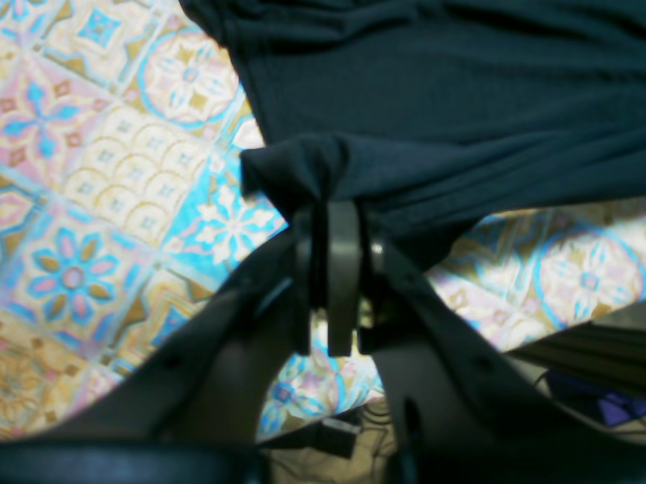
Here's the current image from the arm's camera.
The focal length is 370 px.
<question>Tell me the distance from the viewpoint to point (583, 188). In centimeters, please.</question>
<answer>23 centimeters</answer>
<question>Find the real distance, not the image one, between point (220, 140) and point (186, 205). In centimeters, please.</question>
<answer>6 centimeters</answer>
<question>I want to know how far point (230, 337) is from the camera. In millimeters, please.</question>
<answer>69 millimeters</answer>
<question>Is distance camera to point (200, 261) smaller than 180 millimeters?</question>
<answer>no</answer>
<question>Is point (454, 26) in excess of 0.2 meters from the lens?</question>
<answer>yes</answer>
